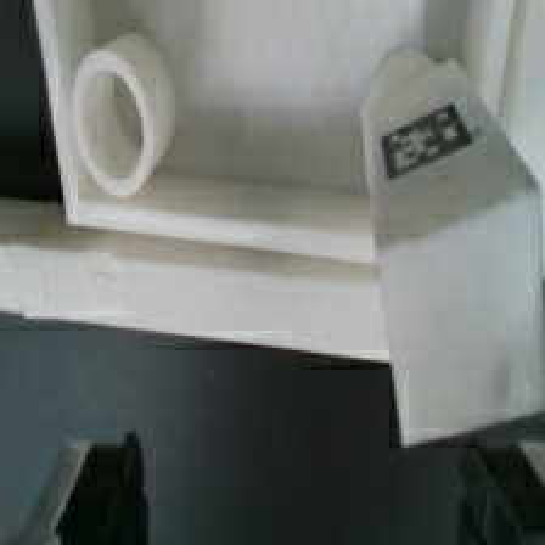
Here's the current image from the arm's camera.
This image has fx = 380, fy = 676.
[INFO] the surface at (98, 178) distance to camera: 153 mm.
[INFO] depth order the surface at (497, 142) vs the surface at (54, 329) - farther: The surface at (54, 329).
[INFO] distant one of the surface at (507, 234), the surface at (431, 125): The surface at (431, 125).
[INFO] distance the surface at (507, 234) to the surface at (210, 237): 106 mm.
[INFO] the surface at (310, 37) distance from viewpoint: 153 mm.
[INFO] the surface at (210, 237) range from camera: 152 mm.
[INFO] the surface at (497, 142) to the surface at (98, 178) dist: 138 mm.
